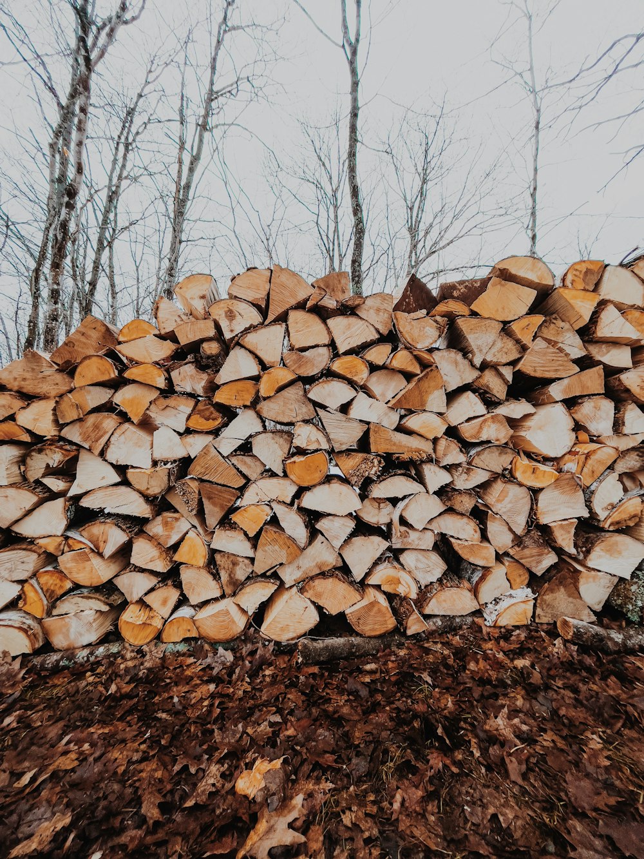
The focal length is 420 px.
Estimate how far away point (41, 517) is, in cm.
102.0
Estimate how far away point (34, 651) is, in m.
1.037
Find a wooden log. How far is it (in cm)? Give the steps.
Pixel: (81, 619)
Edge pixels: (46, 636), (122, 598)
Span in the image = sqrt((122 - 46)^2 + (636 - 598)^2) = 85 px
True span: about 21.0 cm
Depth = focal length * true span / span in the image = 420 * 21.0 / 85 = 103.8 cm
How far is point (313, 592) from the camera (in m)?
1.026
